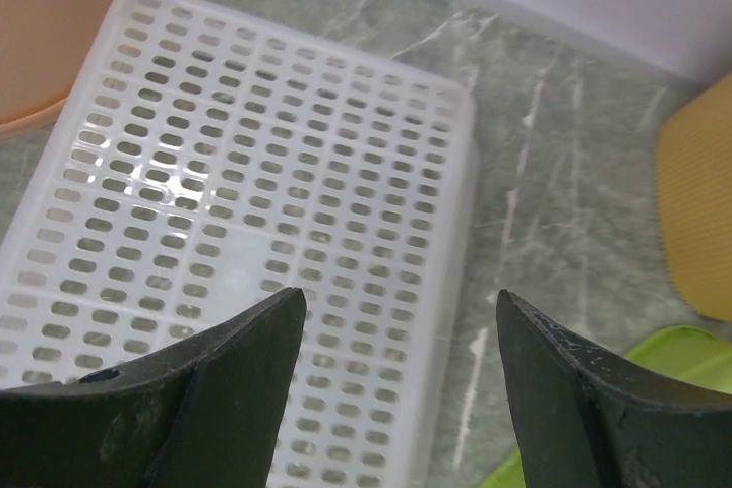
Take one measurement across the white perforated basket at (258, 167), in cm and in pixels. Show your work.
Actual size ≈ 25.1 cm
Edges: (32, 178), (453, 313)
Size in pixels = √((453 - 32)² + (313 - 178)²) = 442 px
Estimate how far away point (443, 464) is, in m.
0.302
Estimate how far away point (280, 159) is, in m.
0.221
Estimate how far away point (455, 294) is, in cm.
33.0
